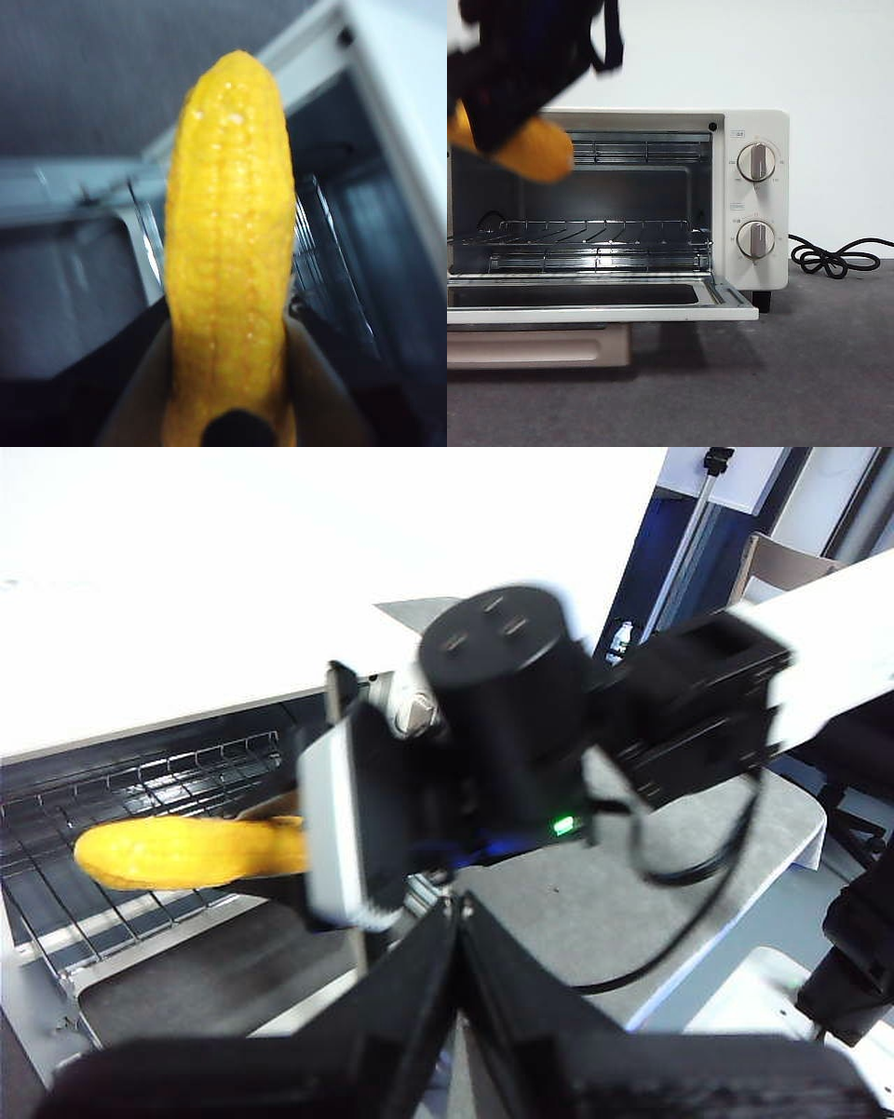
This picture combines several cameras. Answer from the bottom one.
how far is the corn at <173, 850> away from the gripper tips
In centimeters, please. Use a full sentence.
The straight-line distance between the gripper tips and the corn at <173, 850> is 11.9 cm.

